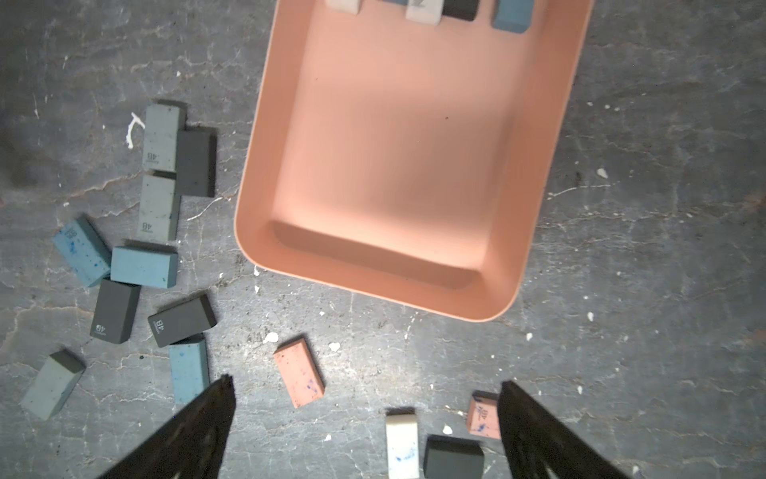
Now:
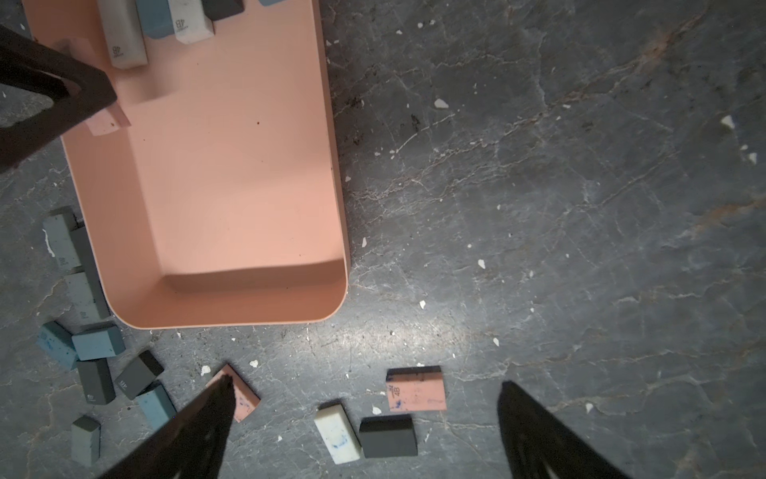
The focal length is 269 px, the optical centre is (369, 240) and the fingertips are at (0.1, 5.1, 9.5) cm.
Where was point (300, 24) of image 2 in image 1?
[517, 60]
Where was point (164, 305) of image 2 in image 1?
[273, 251]
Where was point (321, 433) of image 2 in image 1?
[389, 441]
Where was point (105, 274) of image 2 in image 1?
[244, 193]
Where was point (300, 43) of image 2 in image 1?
[511, 73]
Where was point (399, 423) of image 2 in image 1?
[470, 448]
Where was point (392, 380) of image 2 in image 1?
[481, 402]
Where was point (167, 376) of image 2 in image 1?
[217, 332]
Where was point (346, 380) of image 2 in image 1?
[428, 390]
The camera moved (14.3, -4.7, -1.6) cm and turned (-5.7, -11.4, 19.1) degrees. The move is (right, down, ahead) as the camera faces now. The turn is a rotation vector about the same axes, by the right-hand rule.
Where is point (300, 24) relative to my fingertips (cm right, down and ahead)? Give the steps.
Match in image 1: (517, 60)
Lens distortion: small
With the camera's turn undone = (517, 60) rotated by (5.7, 11.4, -19.1) degrees = (521, -67)
Disparity in x = 521 − 300 = 221 px
Pixels from centre = 521 − 369 = 152 px
Depth = (focal length × move right − pixels from centre × move ahead) ÷ disparity = (269 × 14.3 − 152 × (-1.6)) ÷ 221 = (3846.7 − (-243.2)) ÷ 221 = 4089.9 ÷ 221 = 18.5 cm
Right of the camera ≈ -4.8 cm
Down from the camera ≈ -13.9 cm
Offset = (right, down, depth) − fingertips = (-4.8, -13.9, 18.5) − (0.1, 5.1, 9.5) = (-4.9, -19.0, 9.0) cm
Would closing now pinch that exact spot? no
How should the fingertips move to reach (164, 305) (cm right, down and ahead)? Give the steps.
Match in image 1: (273, 251)
Lens distortion: small
With the camera's turn undone = (273, 251) rotated by (5.7, 11.4, -19.1) degrees = (333, 245)
Disparity in x = 333 − 164 = 169 px
Pixels from centre = 333 − 369 = -36 px
Depth = (focal length × move right − pixels from centre × move ahead) ÷ disparity = (269 × 14.3 − (-36) × (-1.6)) ÷ 169 = (3846.7 − 57.6) ÷ 169 = 3789.1 ÷ 169 = 22.4 cm
Right of the camera ≈ -17.1 cm
Down from the camera ≈ 5.1 cm
Offset = (right, down, depth) − fingertips = (-17.1, 5.1, 22.4) − (0.1, 5.1, 9.5) = (-17.2, 0.0, 12.9) cm
Would closing now pinch that exact spot? no
